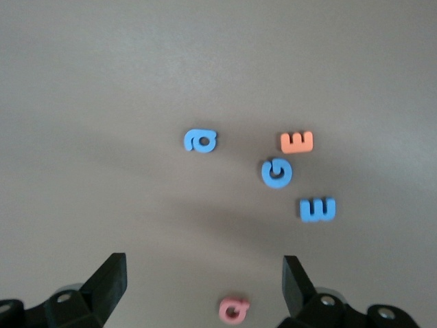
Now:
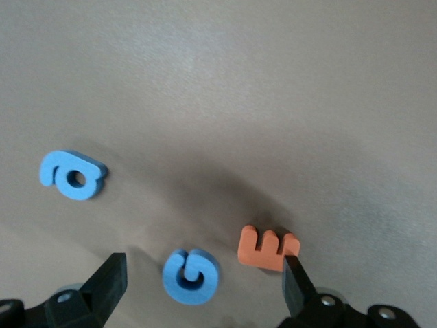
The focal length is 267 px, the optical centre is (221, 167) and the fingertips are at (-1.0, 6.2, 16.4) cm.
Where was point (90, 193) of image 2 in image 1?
[213, 147]
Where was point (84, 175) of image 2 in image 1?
[207, 138]
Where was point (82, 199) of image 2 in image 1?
[209, 151]
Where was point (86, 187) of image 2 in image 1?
[210, 144]
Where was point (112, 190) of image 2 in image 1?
[221, 143]
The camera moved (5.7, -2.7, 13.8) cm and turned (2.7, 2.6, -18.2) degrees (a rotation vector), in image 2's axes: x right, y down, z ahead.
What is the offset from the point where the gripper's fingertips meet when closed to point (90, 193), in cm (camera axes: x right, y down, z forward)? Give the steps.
Match in image 1: (213, 147)
Lens distortion: small
Corrected for the turn = (213, 147) rotated by (-2.7, -2.6, 18.2) degrees = (206, 156)
Shift in x = 206 − 90 = 116 px
Pixels from centre = 206 − 221 = -15 px
Depth = (focal length × move right − pixels from centre × move ahead) / shift = (267 × 5.7 − (-15) × 13.8) / 116 = (1521.9 − (-207)) / 116 = 1728.9 / 116 = 14.9 cm
Right of the camera = (x − centre x) × depth / focal length = (90 − 221) × 14.9 / 267 = -7.3 cm
Down from the camera = (y − centre y) × depth / focal length = (193 − 167) × 14.9 / 267 = 1.5 cm
Offset = (right, down, depth) − fingertips = (-7.3, 1.5, 14.9) − (-1.0, 6.2, 16.4) = (-6.3, -4.7, -1.5) cm
If I closed now, would that point be between the fingertips? no
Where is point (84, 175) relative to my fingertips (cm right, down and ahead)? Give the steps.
Match in image 1: (207, 138)
Lens distortion: small
Corrected for the turn = (207, 138) rotated by (-2.7, -2.6, 18.2) degrees = (203, 146)
Shift in x = 203 − 84 = 119 px
Pixels from centre = 203 − 221 = -18 px
Depth = (focal length × move right − pixels from centre × move ahead) / shift = (267 × 5.7 − (-18) × 13.8) / 119 = (1521.9 − (-248.4)) / 119 = 1770.3 / 119 = 14.9 cm
Right of the camera ≈ -7.8 cm
Down from the camera ≈ 0.4 cm
Offset = (right, down, depth) − fingertips = (-7.8, 0.4, 14.9) − (-1.0, 6.2, 16.4) = (-6.8, -5.8, -1.5) cm
If I closed now, would that point be between the fingertips? no
